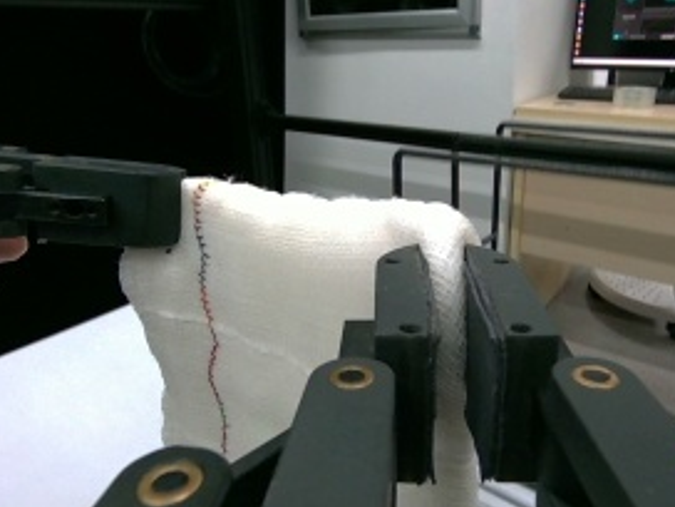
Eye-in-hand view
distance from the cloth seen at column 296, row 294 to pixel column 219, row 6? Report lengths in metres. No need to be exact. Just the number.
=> 1.6
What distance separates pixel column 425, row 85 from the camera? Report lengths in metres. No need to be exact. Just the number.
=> 1.5
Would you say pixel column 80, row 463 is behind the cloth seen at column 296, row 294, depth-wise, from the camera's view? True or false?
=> true
